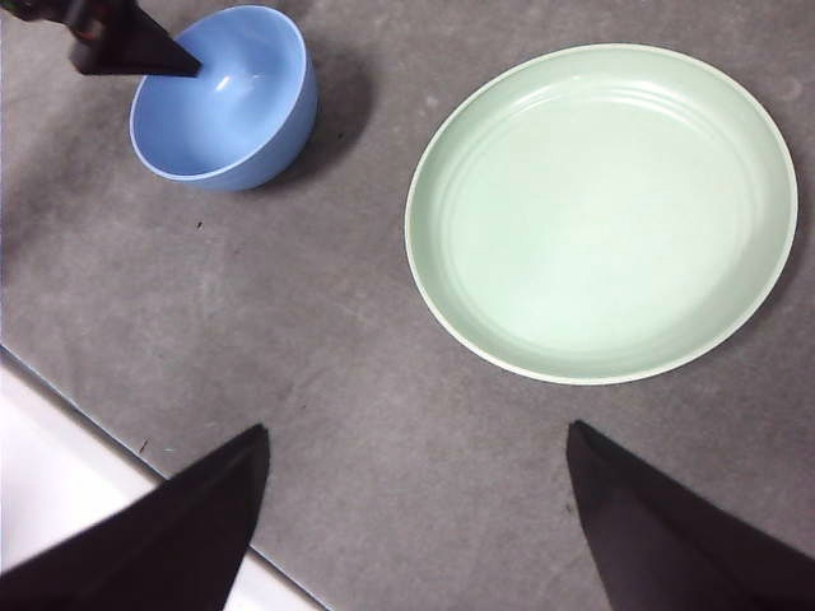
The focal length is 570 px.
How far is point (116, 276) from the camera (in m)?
0.425
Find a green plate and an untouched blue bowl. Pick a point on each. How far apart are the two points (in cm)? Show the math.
Green plate: pixel (601, 213), depth ≈ 32.8 cm
Untouched blue bowl: pixel (224, 127), depth ≈ 42.9 cm
Difference in the image plane ≈ 26.1 cm
Depth difference = 42.9 - 32.8 = 10.1 cm
Total distance = √(difference in the image plane² + depth difference²) = √(26.1² + 10.1²) = 28.0 cm
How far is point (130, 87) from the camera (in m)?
0.494
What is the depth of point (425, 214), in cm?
34.8
